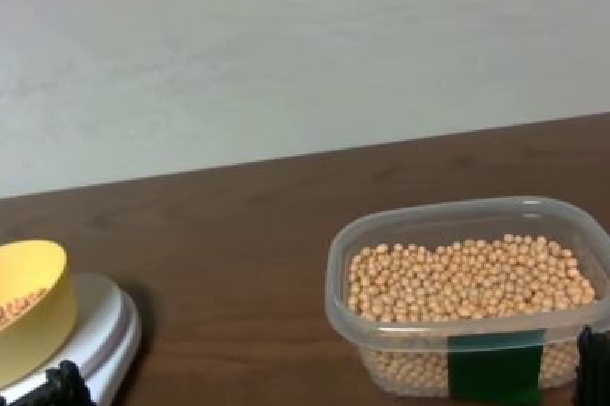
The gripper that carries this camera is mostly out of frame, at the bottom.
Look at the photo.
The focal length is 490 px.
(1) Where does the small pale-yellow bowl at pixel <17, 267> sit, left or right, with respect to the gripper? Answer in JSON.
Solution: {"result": "left"}
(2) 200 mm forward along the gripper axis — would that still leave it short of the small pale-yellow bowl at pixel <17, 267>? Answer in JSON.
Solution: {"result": true}
